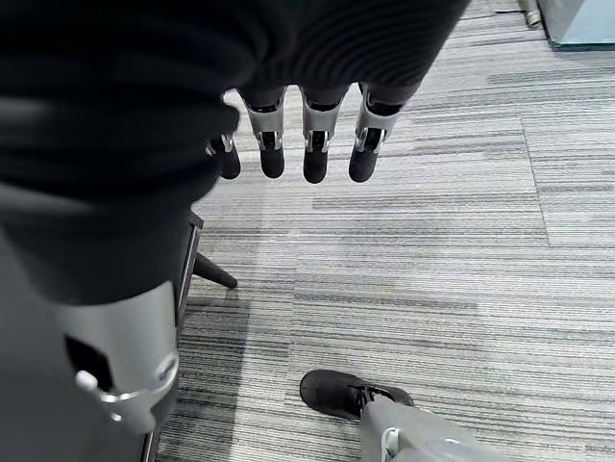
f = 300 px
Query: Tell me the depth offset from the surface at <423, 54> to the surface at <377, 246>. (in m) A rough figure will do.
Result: 0.53
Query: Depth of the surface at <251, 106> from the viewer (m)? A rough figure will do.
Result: 0.12
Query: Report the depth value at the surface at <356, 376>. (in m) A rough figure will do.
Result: 0.53
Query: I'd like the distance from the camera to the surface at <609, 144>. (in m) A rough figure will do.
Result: 0.59
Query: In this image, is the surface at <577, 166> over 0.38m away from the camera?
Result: Yep
